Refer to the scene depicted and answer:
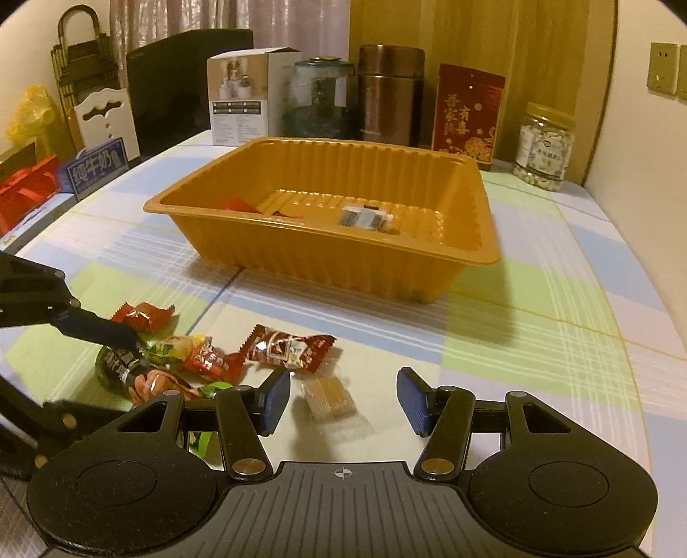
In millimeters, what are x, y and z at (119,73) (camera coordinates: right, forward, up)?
(-1506, 1363, 1503)

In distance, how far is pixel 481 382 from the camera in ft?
0.602

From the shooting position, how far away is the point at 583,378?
0.179 metres

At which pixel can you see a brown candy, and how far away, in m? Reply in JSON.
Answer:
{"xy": [288, 348], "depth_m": 0.182}

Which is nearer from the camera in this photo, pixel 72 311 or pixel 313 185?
pixel 72 311

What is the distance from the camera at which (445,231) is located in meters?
0.307

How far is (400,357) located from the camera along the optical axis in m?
0.199

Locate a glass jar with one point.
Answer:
(320,95)

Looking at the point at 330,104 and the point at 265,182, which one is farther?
the point at 330,104

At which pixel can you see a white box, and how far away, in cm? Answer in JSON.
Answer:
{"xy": [245, 95], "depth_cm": 45.8}

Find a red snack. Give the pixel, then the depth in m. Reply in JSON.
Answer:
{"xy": [211, 361], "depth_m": 0.172}

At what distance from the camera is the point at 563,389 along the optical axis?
175 millimetres

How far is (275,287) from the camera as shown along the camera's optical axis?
247mm

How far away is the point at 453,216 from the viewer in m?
0.294

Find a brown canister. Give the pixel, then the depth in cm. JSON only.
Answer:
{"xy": [389, 92], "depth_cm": 42.9}

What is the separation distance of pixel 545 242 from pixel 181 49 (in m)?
0.913

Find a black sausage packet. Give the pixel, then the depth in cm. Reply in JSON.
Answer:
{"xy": [129, 369], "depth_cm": 15.7}

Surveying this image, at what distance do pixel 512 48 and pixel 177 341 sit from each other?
644 mm

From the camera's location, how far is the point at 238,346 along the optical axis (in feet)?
0.664

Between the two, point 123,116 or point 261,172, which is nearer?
point 261,172

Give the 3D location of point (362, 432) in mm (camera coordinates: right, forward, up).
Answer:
(11, 161, -72)

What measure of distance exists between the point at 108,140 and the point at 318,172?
820mm

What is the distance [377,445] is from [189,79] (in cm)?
90.6
